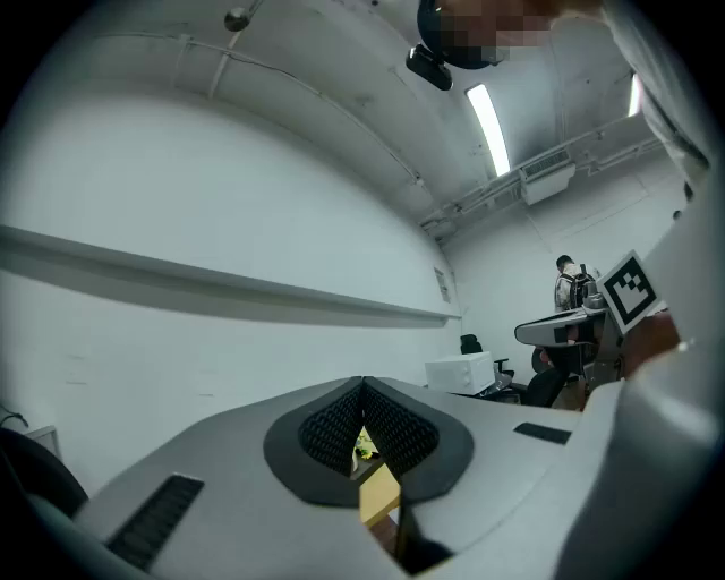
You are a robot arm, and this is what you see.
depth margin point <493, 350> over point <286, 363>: 5.3 ft
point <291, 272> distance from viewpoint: 2.7 ft
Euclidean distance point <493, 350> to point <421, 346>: 5.6 ft
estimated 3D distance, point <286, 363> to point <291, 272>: 1.5 ft
